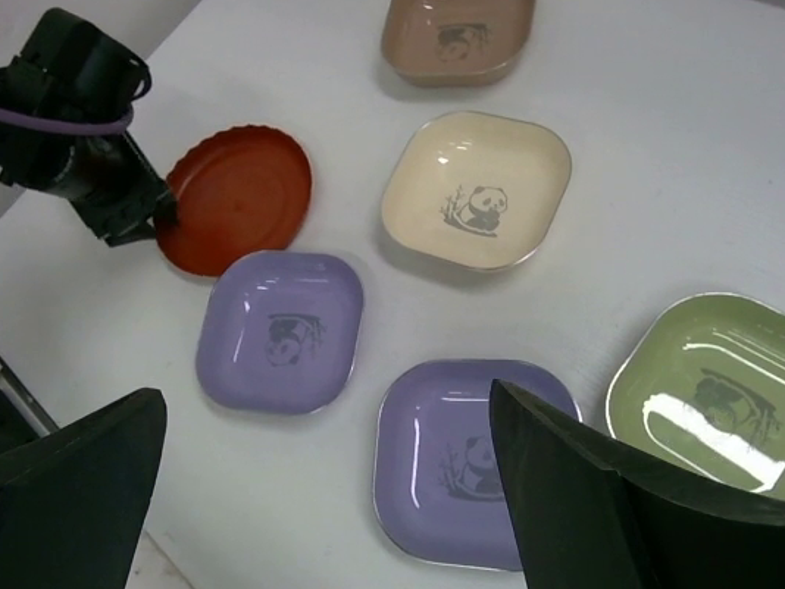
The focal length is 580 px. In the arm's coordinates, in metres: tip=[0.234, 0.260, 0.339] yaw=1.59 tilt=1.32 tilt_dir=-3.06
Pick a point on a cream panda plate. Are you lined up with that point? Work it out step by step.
Cream panda plate: pixel (479, 179)
Going straight down, the gripper lands at: (460, 525)
Error right in the image ≈ 0.047 m
Error up in the image ≈ 0.290 m
Image right, in the arm's axes = (cos(yaw), sin(yaw)) = (cos(1.59), sin(1.59)) = (-0.019, 1.000)
Image up, in the arm's axes = (-sin(yaw), cos(yaw)) = (-1.000, -0.019)
Move = error right · image right + error up · image up = 0.047 · (-0.019, 1.000) + 0.290 · (-1.000, -0.019) = (-0.291, 0.041) m
Goal = tip + move = (0.234, 0.260) + (-0.291, 0.041) = (-0.057, 0.301) m
Length of the move = √((-0.291)² + 0.041²) = 0.294 m
Lined up (within 0.02 m)? 0.294 ≥ 0.02, so no
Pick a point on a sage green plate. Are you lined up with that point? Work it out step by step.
Sage green plate: pixel (712, 395)
Going straight down, the gripper lands at: (460, 525)
Error right in the image ≈ 0.184 m
Error up in the image ≈ 0.077 m
Image right, in the arm's axes = (cos(yaw), sin(yaw)) = (cos(1.59), sin(1.59)) = (-0.019, 1.000)
Image up, in the arm's axes = (-sin(yaw), cos(yaw)) = (-1.000, -0.019)
Move = error right · image right + error up · image up = 0.184 · (-0.019, 1.000) + 0.077 · (-1.000, -0.019) = (-0.080, 0.183) m
Goal = tip + move = (0.234, 0.260) + (-0.080, 0.183) = (0.154, 0.443) m
Length of the move = √((-0.080)² + 0.183²) = 0.200 m
Lined up (within 0.02 m)? 0.200 ≥ 0.02, so no
